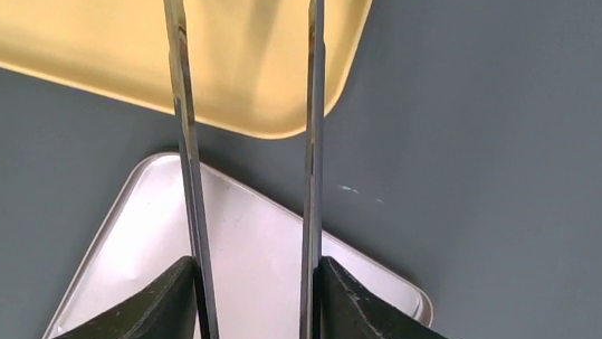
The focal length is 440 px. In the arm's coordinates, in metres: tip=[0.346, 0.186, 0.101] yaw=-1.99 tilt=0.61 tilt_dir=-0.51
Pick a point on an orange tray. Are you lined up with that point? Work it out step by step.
Orange tray: at (70, 20)
Where the gripper would land if lowered straight down: (249, 203)
Gap right in the picture ≈ -0.080 m
Gap up in the picture ≈ 0.087 m
Picture right, in the arm's axes = (cos(yaw), sin(yaw)) = (cos(-1.99), sin(-1.99)) = (-0.407, -0.913)
Picture up, in the arm's axes = (-sin(yaw), cos(yaw)) = (0.913, -0.407)
Move = gap right × picture right + gap up × picture up = -0.080 × (-0.407, -0.913) + 0.087 × (0.913, -0.407) = (0.112, 0.038) m
New position = tip + move = (0.346, 0.186) + (0.112, 0.038) = (0.458, 0.224) m
Distance to move = √(0.112² + 0.038²) = 0.118 m
Lined up (within 0.02 m)? 0.118 ≥ 0.02, so no
